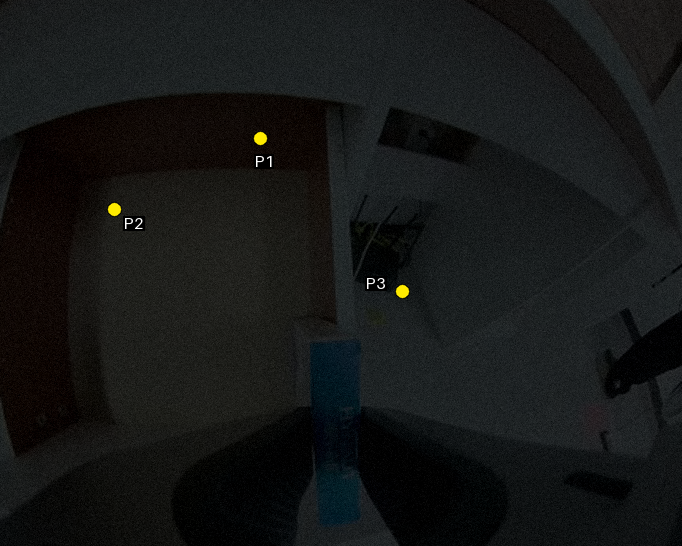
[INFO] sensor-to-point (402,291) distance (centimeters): 94.2
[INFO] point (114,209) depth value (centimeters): 21.1
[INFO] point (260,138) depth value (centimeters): 21.7
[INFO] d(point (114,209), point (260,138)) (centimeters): 18.9
